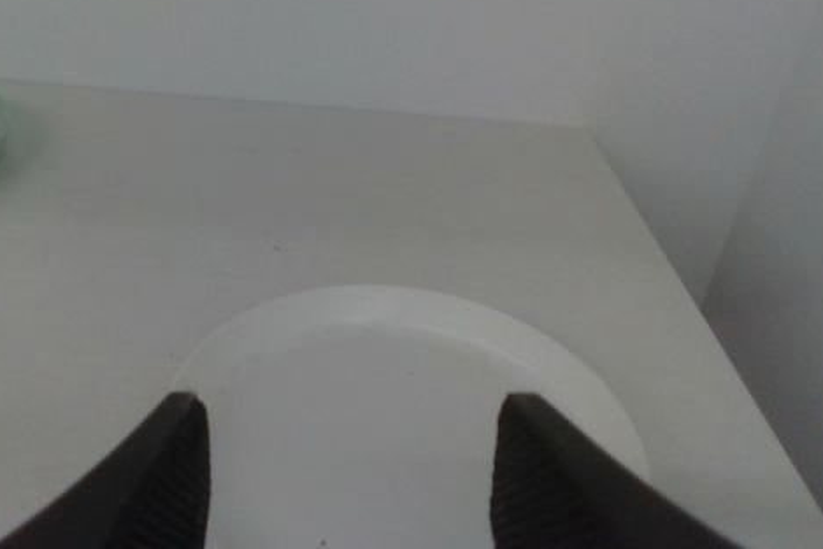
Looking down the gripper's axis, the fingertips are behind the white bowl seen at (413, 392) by 21 cm.
